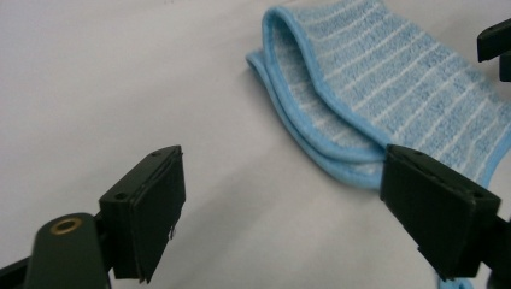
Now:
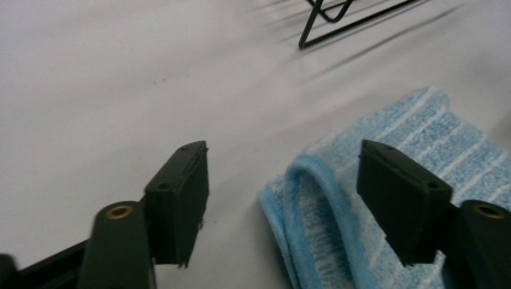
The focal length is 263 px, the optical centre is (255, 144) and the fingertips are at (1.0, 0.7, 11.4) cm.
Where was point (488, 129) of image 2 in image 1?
[432, 29]
